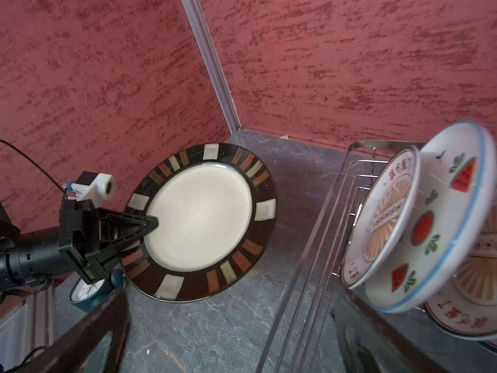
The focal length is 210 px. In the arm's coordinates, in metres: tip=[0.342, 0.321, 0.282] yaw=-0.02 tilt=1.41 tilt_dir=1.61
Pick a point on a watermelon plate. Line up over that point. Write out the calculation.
Watermelon plate: at (426, 226)
Spot straight below the gripper: below the picture
Gap right in the picture ≈ 0.152 m
Gap up in the picture ≈ 0.081 m
Picture right, in the arm's axes = (cos(yaw), sin(yaw)) = (cos(-0.02), sin(-0.02)) = (1.000, -0.020)
Picture up, in the arm's axes = (-sin(yaw), cos(yaw)) = (0.020, 1.000)
Move = gap right · picture right + gap up · picture up = 0.152 · (1.000, -0.020) + 0.081 · (0.020, 1.000) = (0.154, 0.078) m
New position = tip + move = (0.342, 0.321) + (0.154, 0.078) = (0.496, 0.399) m
Length of the move = √(0.154² + 0.078²) = 0.173 m
Lined up before moving (within 0.02 m)? 0.173 ≥ 0.02, so no
